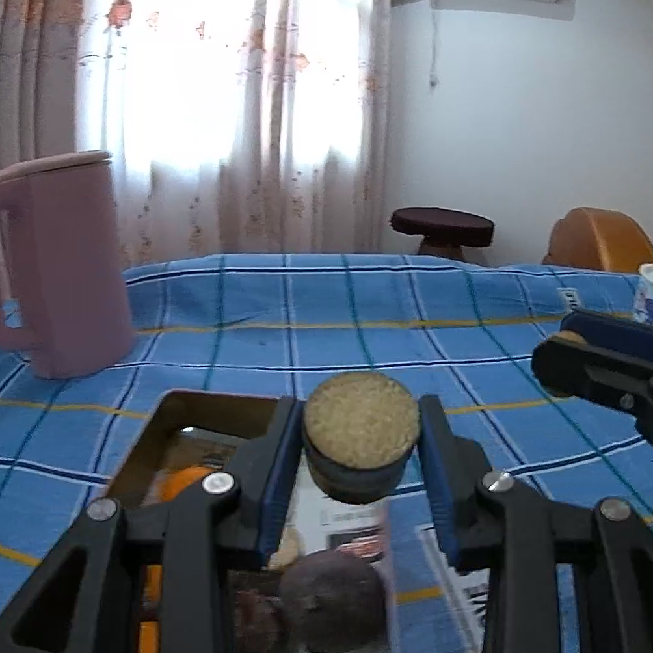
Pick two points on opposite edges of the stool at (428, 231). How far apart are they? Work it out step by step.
Physical span ≈ 58.4 cm
Edges: (390, 225), (492, 241)
Span in the image = sqrt((492 - 390)^2 + (241 - 225)^2) = 103 px
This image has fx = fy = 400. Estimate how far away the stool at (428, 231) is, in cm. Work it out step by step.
Depth = focal length * physical span / span in the image = 400 * 58.4 / 103 = 226.8 cm
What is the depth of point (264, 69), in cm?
124.8
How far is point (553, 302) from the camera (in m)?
0.501
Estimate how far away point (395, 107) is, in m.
2.471
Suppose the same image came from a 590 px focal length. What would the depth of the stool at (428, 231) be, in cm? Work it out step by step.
Depth = focal length * physical span / span in the image = 590 * 58.4 / 103 = 334.5 cm
